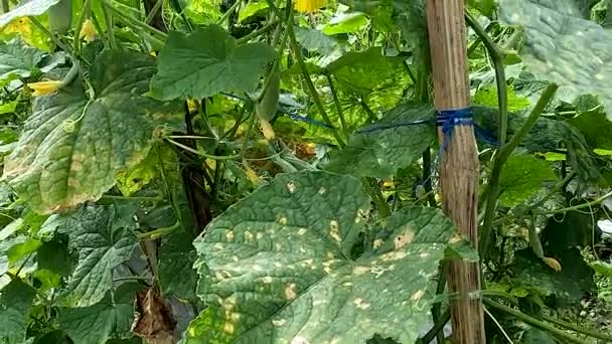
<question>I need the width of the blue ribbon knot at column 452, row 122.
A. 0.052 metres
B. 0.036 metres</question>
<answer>B. 0.036 metres</answer>
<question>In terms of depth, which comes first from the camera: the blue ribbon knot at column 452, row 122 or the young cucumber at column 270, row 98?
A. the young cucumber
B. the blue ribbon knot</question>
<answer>B. the blue ribbon knot</answer>
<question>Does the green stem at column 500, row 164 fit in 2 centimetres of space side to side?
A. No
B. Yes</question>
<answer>B. Yes</answer>
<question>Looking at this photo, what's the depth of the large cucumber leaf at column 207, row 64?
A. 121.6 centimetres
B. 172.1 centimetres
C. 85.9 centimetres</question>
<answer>A. 121.6 centimetres</answer>
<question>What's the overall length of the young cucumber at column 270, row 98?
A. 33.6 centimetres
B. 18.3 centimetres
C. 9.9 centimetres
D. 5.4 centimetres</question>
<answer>D. 5.4 centimetres</answer>
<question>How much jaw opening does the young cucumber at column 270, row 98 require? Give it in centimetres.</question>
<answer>1.6 centimetres</answer>
